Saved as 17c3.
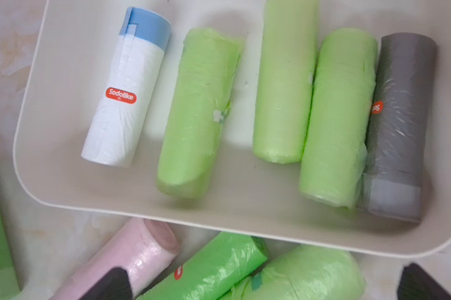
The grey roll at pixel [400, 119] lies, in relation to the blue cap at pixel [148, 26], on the right side of it in the image.
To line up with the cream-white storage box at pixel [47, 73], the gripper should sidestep left.
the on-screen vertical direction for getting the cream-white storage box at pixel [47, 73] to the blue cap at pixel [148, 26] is up
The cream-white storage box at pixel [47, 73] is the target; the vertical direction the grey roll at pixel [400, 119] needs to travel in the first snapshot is up.
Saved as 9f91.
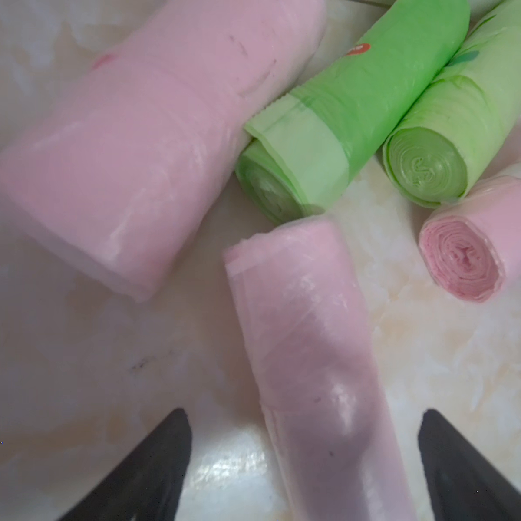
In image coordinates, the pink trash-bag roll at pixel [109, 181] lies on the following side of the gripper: left.
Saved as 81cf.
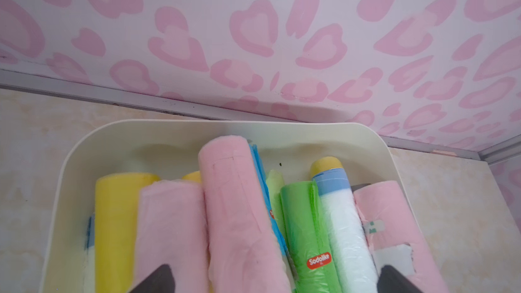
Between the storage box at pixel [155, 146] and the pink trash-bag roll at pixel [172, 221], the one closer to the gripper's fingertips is the pink trash-bag roll.
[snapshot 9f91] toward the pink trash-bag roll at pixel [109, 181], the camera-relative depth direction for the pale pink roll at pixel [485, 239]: closer
